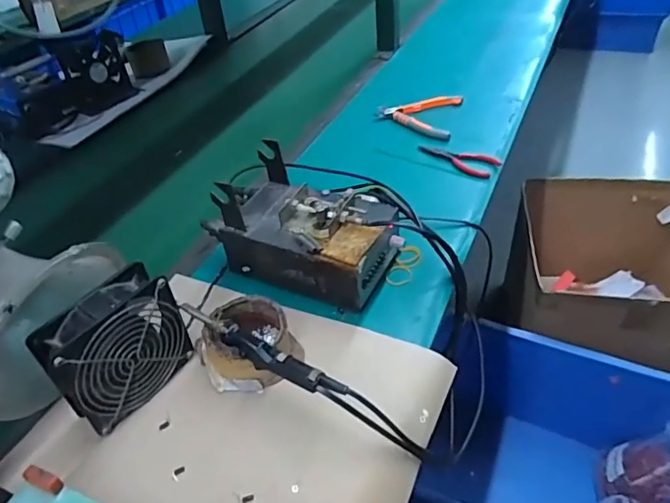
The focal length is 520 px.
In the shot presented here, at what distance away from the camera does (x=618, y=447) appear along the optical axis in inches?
42.61

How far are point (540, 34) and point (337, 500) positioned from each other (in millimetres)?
1107

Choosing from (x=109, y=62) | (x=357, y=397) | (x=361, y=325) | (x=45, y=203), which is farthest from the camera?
(x=109, y=62)

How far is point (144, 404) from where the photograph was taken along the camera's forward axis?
0.498 meters

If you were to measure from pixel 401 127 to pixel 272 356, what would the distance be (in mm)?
532

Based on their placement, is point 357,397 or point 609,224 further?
point 609,224

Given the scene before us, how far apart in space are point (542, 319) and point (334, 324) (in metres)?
0.722

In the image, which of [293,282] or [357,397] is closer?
[357,397]

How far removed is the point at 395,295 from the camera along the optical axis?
0.588 metres

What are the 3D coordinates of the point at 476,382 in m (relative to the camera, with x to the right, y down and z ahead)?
(0.303, 0.283, 1.128)

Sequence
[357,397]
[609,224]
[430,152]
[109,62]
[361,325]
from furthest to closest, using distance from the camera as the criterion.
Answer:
[609,224]
[109,62]
[430,152]
[361,325]
[357,397]

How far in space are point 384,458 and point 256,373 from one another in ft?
0.476

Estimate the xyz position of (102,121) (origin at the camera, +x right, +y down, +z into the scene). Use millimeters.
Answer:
(-461, -258, 1015)

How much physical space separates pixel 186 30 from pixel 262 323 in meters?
0.922

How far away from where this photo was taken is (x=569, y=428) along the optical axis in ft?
3.769

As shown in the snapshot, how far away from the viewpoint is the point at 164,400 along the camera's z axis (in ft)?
1.648

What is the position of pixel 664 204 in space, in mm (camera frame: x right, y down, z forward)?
(827, -118, 1339)

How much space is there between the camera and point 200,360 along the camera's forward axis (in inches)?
21.00

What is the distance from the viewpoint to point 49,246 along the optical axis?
56.6 cm

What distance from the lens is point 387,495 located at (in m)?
0.429

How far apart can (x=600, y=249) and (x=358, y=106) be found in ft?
2.985

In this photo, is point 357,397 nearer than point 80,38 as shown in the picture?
Yes

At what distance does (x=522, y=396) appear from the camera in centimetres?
116.4
